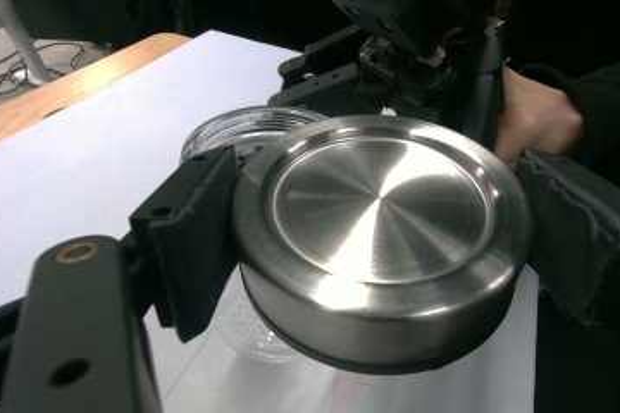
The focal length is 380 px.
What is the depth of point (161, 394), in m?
0.213
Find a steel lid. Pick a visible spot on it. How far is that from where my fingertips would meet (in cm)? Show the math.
Where the fingertips would meet: pixel (369, 190), depth: about 10.8 cm
Steel lid: pixel (379, 236), depth: about 9.2 cm
Forward = object depth - fingertip depth = 9.2 - 10.8 = -1.6 cm
Right of the fingertips: about 0.2 cm
Down from the fingertips: about 1.2 cm
Distance = sqrt(forward^2 + right^2 + down^2) = sqrt((-1.6)^2 + 0.2^2 + 1.2^2) = 2.0 cm
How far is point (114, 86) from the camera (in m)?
0.438
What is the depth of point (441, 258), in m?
0.086
